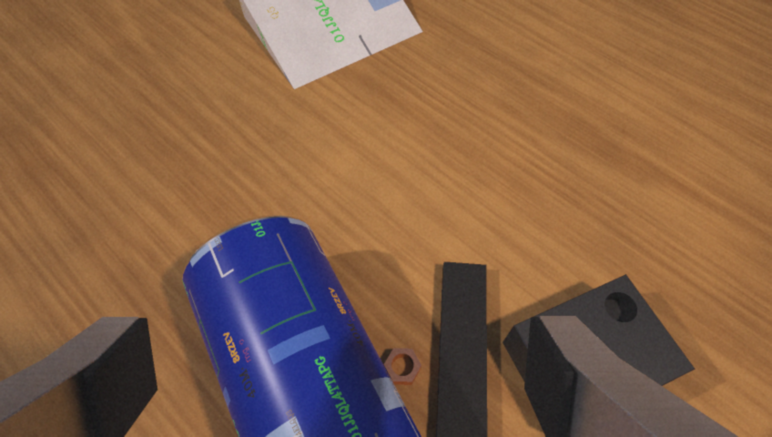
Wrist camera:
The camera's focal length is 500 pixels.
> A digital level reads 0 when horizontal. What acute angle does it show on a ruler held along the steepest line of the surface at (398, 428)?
50 degrees
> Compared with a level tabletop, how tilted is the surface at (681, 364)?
0 degrees
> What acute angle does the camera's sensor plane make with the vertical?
61 degrees
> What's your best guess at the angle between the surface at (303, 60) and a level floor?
19 degrees
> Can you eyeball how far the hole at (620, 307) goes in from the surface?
1.0 centimeters
